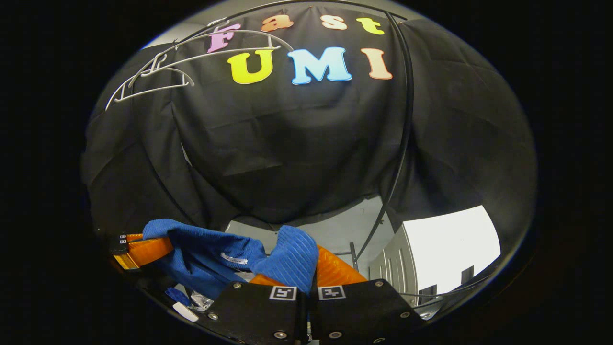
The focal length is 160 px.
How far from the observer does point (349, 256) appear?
0.949 meters

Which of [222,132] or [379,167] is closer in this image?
[222,132]

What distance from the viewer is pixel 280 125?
84.9 cm

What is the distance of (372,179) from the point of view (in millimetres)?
1208

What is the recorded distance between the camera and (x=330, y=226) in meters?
1.220

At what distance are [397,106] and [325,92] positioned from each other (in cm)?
51.8

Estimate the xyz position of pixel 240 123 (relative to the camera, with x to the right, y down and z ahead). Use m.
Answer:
(-0.397, -0.351, 0.807)

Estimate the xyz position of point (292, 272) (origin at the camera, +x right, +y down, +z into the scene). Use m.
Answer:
(-0.010, 0.074, 0.085)

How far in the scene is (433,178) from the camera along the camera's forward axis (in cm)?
73.2

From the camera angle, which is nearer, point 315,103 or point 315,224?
point 315,103

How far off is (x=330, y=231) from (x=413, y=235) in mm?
875

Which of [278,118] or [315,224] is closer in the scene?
[278,118]

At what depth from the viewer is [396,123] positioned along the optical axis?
0.888 meters

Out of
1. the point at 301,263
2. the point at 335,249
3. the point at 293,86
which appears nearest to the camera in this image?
the point at 301,263

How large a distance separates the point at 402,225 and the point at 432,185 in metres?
0.592

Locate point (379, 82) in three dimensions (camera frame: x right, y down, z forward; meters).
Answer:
(0.460, -0.681, 0.732)

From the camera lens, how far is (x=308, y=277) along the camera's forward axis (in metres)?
0.082

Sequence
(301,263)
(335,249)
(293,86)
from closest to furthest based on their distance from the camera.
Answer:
1. (301,263)
2. (293,86)
3. (335,249)

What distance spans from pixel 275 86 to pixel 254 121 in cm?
26.6

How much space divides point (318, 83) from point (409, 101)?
26.35 inches

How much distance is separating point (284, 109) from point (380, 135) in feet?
2.237

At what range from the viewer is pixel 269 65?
0.651 metres

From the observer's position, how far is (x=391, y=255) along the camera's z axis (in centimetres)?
47.3
